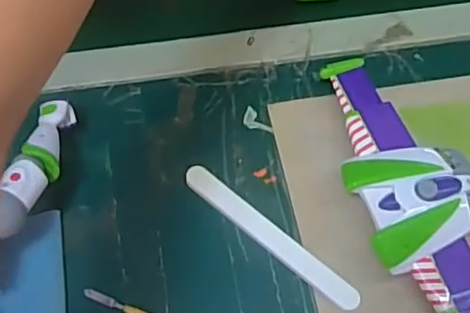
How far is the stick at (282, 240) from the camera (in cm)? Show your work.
Opposite edges: (187, 171), (357, 306)
Actual span ≈ 18.2 cm
Span in the image = √((357 - 187)² + (306 - 171)²) = 217 px
Focal length ≈ 580 px
Depth = focal length · actual span / span in the image = 580 · 18.2 / 217 = 48.6 cm
